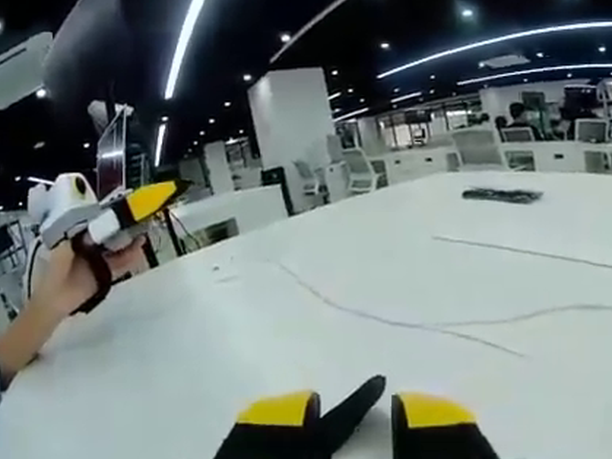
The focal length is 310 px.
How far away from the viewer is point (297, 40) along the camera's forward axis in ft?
13.606

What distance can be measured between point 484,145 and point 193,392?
2516mm

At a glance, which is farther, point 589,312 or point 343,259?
point 343,259

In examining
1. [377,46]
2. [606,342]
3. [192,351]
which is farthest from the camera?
[377,46]

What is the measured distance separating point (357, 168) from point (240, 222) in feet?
5.964

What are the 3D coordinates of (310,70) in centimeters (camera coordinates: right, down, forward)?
(-1.6, -282.3, 499.3)

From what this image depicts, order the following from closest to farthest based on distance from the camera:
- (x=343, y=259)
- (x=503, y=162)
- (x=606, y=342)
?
(x=606, y=342), (x=343, y=259), (x=503, y=162)

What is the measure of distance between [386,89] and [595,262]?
609.9cm

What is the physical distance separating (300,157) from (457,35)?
3.317 m

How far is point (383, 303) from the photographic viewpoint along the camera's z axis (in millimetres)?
240

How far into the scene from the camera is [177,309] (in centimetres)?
34.4

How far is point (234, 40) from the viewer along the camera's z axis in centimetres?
377.2

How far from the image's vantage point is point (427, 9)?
324.4 centimetres

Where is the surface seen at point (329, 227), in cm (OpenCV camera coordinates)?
(4.2, -0.4, 56.4)

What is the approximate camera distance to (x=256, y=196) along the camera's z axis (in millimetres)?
2379

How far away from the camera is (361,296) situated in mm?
262

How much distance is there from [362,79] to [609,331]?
620.7 cm

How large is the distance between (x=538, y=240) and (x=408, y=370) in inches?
9.35

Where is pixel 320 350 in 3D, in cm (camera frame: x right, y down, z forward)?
(0.8, 8.2, 19.9)

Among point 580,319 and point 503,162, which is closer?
point 580,319

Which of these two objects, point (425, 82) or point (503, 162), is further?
point (425, 82)

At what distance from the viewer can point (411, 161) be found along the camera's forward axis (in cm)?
292.8

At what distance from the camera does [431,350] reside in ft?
0.542
